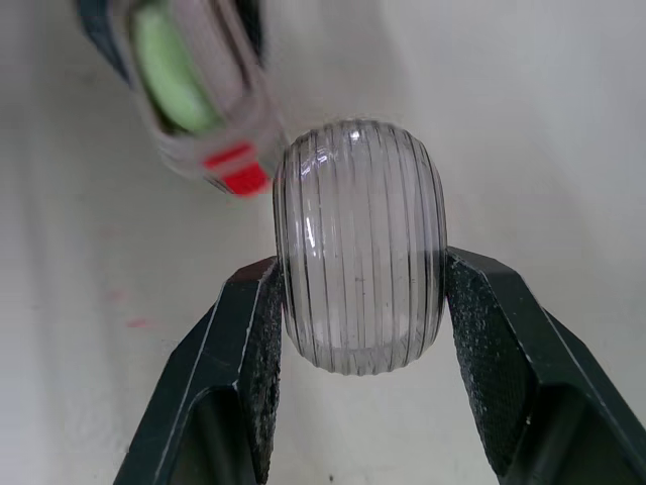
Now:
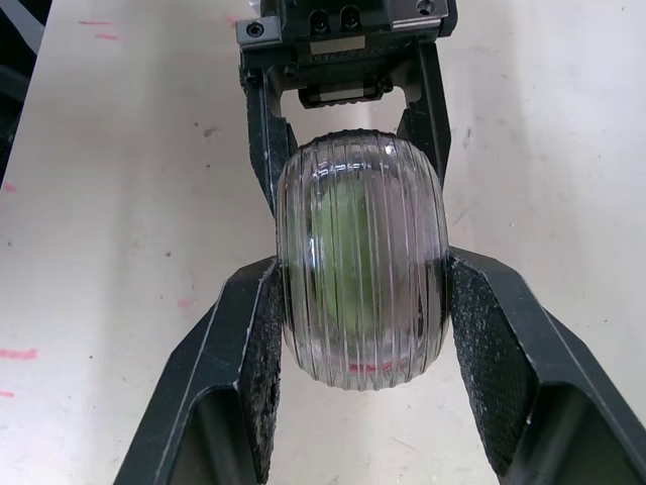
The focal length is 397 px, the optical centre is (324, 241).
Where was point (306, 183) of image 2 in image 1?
moved
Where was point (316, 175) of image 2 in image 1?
moved
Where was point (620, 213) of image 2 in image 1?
[476, 35]
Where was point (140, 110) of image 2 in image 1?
[28, 85]
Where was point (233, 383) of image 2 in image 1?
on the gripper
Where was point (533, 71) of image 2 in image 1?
out of view
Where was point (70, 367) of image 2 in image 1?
[18, 327]
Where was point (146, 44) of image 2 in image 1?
[18, 27]
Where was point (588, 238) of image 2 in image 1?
[454, 64]
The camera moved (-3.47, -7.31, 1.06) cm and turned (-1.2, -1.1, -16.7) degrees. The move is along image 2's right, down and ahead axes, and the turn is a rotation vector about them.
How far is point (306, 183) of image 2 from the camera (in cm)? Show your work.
Same point in image 1: it moved, so can't triangulate
Depth by eye ≈ 9.7 cm
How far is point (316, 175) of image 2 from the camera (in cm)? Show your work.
Same point in image 1: it moved, so can't triangulate
Depth by eye ≈ 9.6 cm
